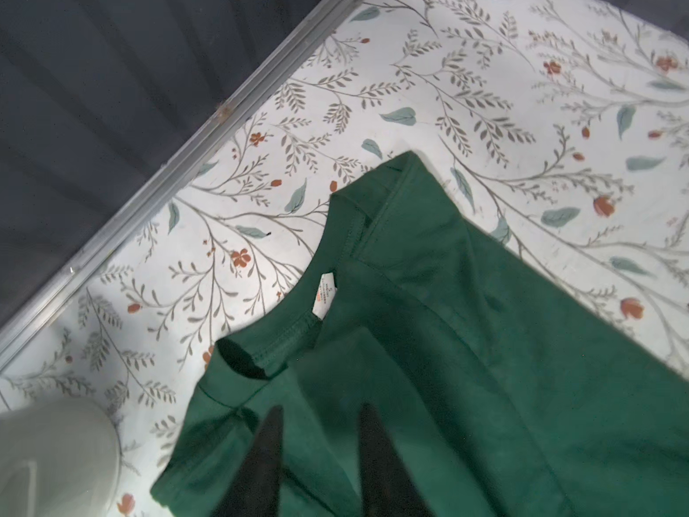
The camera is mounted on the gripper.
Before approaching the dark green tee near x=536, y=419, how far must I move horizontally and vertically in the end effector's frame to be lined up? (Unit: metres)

right: 0.147 metres, down: 0.093 metres

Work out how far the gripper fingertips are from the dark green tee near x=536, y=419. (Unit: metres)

about 0.187 metres

